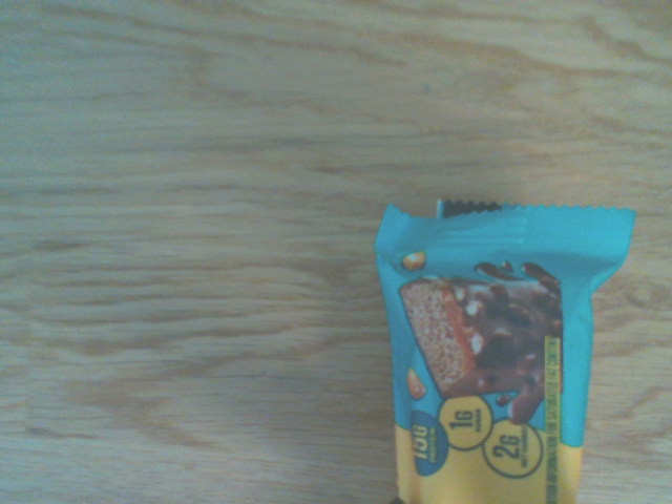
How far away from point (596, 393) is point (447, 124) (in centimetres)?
8.0

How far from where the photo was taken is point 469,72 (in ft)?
0.552

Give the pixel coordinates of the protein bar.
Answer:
(494, 368)

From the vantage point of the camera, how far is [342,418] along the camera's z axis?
0.549 feet

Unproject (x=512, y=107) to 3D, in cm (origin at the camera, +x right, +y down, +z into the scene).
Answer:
(4.6, -3.6, 16.8)

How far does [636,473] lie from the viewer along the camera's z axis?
16.7 cm

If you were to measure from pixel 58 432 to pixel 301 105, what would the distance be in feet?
0.350

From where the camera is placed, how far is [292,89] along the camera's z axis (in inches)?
6.63

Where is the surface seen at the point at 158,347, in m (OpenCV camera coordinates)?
(-0.047, 0.027, 0.168)

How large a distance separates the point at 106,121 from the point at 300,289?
68 mm

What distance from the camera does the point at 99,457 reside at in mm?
168

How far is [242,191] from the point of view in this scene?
168 mm

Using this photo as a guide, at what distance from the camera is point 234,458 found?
0.549 ft

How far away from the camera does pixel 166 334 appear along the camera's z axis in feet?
0.551

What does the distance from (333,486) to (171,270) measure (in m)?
0.071
